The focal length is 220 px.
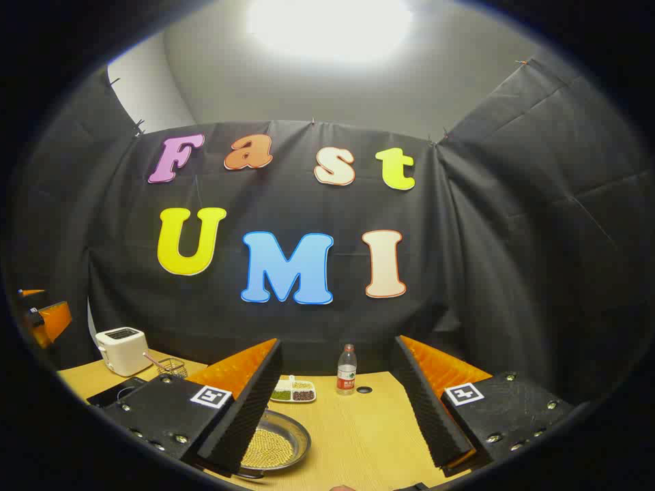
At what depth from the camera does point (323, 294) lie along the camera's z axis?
2.674ft

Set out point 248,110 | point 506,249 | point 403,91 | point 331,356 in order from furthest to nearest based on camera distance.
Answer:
point 248,110, point 403,91, point 331,356, point 506,249

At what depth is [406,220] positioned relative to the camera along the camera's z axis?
0.915 m

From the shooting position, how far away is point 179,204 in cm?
80.6

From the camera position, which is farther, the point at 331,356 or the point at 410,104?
the point at 410,104

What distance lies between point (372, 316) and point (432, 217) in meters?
0.566

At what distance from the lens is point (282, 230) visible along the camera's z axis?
0.856 metres

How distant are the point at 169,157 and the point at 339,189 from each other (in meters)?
0.926

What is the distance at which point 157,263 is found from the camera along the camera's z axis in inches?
28.94

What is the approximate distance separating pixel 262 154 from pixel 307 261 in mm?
612

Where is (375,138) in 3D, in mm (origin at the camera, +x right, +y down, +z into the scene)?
(262, -683, 1072)

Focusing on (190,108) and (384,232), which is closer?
(384,232)

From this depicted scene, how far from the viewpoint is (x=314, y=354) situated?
76.3 cm

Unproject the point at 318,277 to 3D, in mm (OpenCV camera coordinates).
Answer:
(-33, 140, 827)

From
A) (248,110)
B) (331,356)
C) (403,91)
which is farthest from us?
(248,110)

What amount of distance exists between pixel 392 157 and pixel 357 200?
1.256 feet

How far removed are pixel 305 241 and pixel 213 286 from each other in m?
0.424

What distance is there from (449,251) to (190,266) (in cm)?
109.0

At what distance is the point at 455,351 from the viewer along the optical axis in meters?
0.697

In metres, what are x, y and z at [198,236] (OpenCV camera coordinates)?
(-0.536, -0.046, 0.797)

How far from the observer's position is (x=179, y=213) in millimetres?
794

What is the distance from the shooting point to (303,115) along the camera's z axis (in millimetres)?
2074
